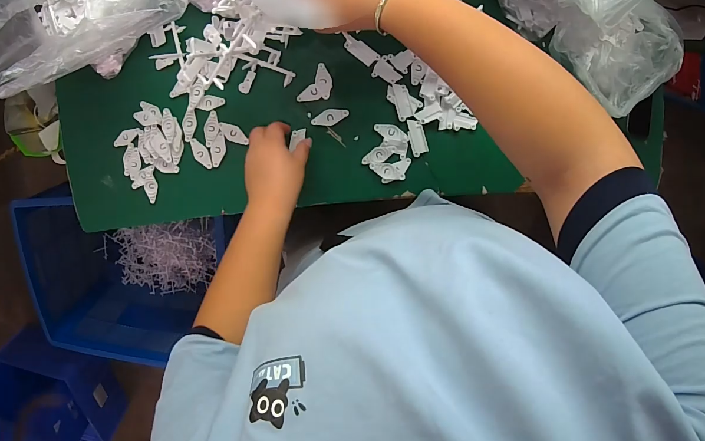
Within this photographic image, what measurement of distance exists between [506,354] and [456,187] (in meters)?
0.42

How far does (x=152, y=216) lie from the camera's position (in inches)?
21.43

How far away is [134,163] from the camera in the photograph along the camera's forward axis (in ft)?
1.67

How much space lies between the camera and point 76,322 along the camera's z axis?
1025 millimetres

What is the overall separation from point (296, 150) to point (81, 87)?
1.360 feet

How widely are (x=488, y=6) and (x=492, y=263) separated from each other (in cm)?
48.8

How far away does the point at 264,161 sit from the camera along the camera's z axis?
17.32 inches

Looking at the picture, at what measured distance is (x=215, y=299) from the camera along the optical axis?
0.39 m

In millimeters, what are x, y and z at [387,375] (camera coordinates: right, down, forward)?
(21, 89, 194)

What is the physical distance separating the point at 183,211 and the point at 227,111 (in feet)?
0.59

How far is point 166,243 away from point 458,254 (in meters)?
1.01

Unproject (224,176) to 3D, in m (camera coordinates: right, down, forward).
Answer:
(-0.198, -0.070, 0.537)

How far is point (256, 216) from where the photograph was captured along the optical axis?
42.0 centimetres

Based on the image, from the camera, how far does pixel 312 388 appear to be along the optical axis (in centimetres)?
20.7

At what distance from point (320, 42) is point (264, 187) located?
23.2 cm

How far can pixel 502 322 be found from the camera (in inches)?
7.33

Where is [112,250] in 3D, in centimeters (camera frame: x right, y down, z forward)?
(-105.3, 11.7, 133.6)

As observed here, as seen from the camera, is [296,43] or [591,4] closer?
[591,4]

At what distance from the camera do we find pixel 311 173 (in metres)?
0.56
